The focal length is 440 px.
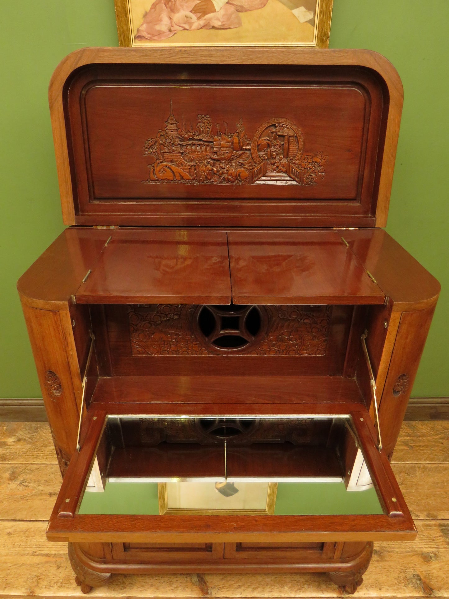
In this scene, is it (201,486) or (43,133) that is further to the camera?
(43,133)

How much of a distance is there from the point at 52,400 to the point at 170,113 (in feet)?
2.69

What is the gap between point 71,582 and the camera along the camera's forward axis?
1.36 metres

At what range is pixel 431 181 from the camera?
5.03 feet

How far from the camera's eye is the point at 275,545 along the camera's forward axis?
1258mm

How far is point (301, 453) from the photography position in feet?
3.64

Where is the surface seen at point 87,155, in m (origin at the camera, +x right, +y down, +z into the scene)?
(-0.39, -0.41, 1.24)

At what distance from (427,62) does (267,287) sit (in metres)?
0.97

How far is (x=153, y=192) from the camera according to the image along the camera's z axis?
128 centimetres

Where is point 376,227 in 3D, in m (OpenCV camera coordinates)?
(0.45, -0.21, 1.29)

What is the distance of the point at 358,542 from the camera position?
126 cm

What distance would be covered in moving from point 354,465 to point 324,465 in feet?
0.25

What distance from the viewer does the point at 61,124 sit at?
1.16 meters

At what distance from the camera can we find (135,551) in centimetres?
126

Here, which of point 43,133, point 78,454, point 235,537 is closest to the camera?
point 235,537

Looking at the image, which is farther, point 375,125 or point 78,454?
point 375,125

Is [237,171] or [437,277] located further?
[437,277]

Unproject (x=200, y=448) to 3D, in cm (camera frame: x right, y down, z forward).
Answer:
(-6, 38, 112)

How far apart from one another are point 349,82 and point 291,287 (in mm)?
624

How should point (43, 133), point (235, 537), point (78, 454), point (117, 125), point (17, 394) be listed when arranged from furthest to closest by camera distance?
1. point (17, 394)
2. point (43, 133)
3. point (117, 125)
4. point (78, 454)
5. point (235, 537)

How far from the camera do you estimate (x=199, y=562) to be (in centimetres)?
127

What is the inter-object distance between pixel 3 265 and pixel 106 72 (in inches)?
34.2

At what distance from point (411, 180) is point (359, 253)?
558 millimetres
